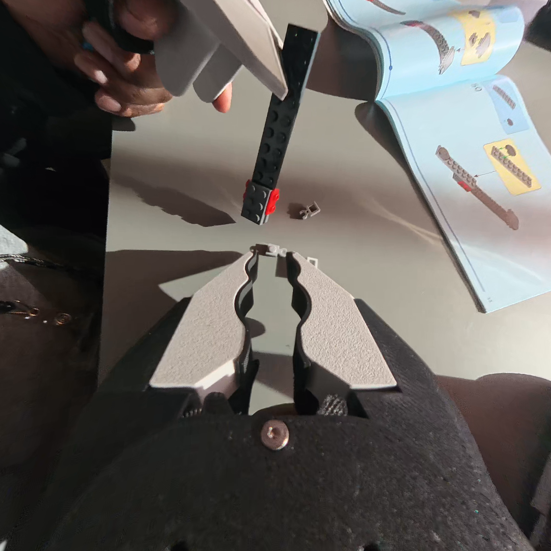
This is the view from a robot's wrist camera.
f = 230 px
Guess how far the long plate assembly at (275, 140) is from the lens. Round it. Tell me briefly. 13 cm.
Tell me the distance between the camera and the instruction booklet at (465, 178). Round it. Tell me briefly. It's about 19 cm away.
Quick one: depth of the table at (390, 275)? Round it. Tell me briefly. Close to 17 cm.
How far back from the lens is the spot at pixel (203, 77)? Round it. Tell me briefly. The camera is 15 cm from the spot at pixel (203, 77).
